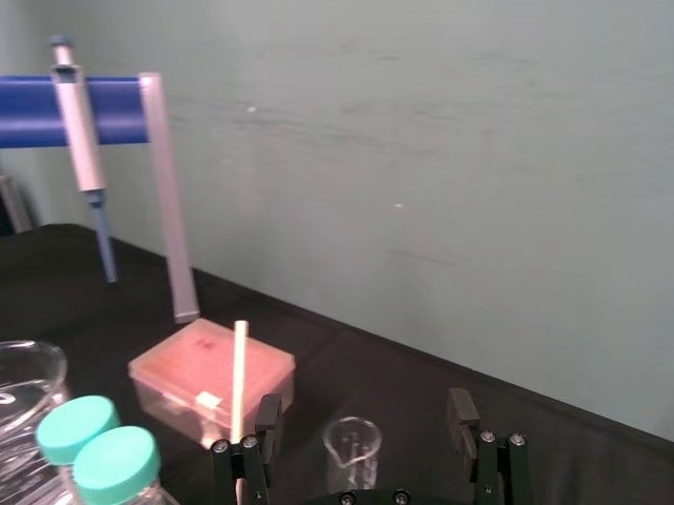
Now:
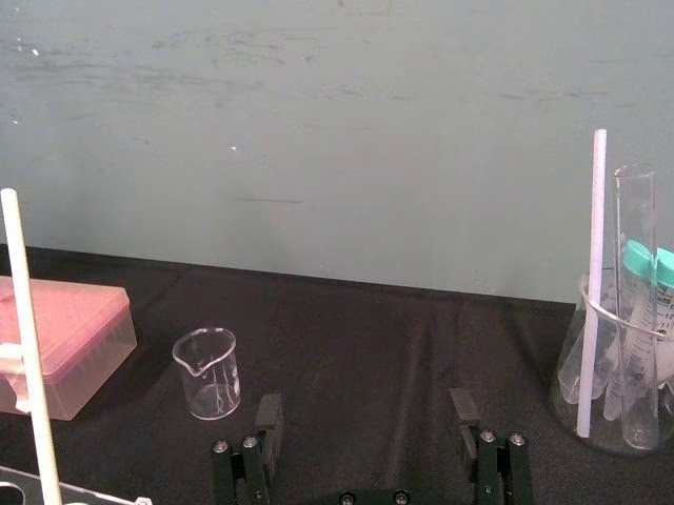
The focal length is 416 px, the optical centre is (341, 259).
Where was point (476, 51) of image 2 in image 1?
out of view
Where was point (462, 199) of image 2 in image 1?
[641, 296]
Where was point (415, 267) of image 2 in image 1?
[568, 356]
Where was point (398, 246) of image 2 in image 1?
[552, 330]
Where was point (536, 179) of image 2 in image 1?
out of view
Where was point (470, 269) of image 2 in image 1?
[637, 374]
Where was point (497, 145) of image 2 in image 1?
out of view
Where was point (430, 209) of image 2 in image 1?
[597, 300]
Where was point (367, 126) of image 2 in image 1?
[538, 205]
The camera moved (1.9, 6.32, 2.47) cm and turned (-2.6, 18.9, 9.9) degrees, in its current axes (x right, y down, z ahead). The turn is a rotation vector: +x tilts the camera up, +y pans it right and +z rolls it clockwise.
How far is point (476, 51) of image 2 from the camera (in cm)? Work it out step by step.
Same point in image 1: out of view, so can't triangulate
Estimated depth ≈ 55.2 cm
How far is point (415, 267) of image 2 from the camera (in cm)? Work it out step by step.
Same point in image 1: (568, 356)
Lens distortion: small
With the camera's turn undone = (568, 356) rotated by (2.6, -18.9, -9.9) degrees = (422, 302)
Parallax in y = 302 - 267 = 35 px
Pixels from centre = 302 - 259 = 43 px
Depth = (focal length × move down - pixels from centre × move ahead) / parallax = (416 × 6.32 - 43 × 2.47) / 35 = (2629.12 - 106.21) / 35 = 2522.91 / 35 = 72.1 cm
